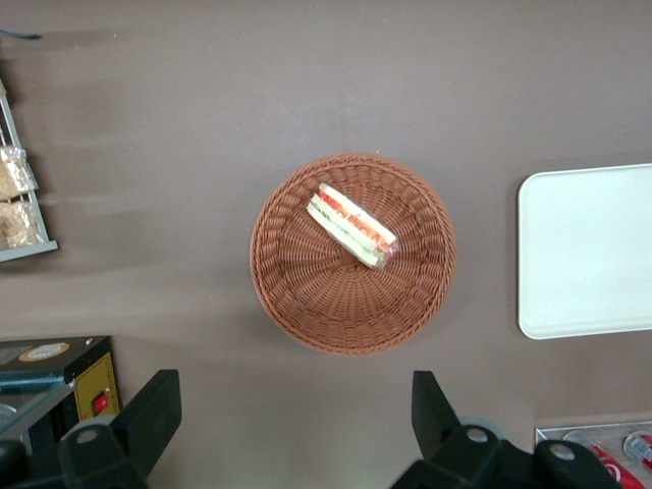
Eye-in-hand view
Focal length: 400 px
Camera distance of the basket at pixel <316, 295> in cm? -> Approximately 61.2 cm.
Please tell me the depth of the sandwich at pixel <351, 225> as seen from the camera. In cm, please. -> Approximately 51.0 cm.
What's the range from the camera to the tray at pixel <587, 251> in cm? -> Approximately 61.8 cm.
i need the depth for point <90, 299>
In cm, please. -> Approximately 62.0 cm.
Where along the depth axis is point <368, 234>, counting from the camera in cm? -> Approximately 49.4 cm.
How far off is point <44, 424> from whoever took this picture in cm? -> Approximately 50.1 cm.
